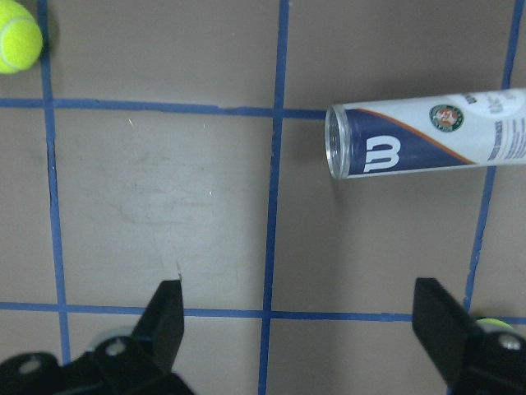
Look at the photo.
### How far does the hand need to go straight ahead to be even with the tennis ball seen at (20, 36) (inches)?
8.4 inches

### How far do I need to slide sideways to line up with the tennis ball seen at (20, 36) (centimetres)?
24.0 centimetres left

